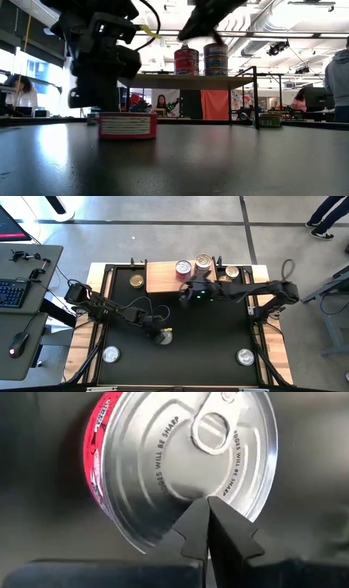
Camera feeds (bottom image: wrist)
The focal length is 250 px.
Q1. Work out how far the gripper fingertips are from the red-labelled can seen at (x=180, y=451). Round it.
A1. 1 inch

